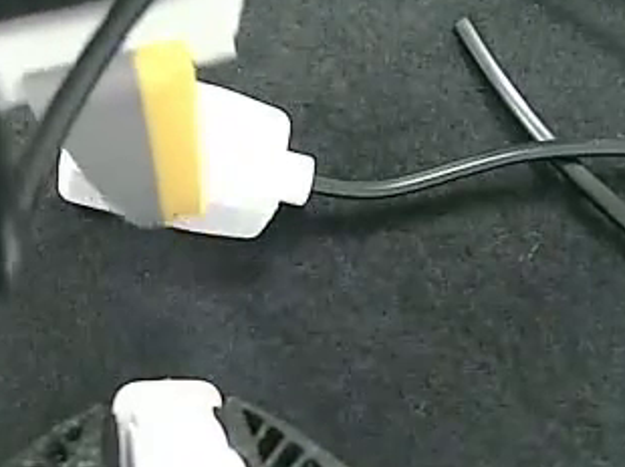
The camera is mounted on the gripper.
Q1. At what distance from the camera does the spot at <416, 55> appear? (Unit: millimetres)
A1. 246

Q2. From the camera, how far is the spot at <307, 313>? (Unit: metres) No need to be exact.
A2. 0.21

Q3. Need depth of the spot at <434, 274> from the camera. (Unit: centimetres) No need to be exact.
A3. 22

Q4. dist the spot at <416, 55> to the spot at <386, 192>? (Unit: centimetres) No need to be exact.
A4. 4

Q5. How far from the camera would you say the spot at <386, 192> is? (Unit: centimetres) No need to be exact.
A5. 22

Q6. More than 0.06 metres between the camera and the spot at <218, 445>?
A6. yes

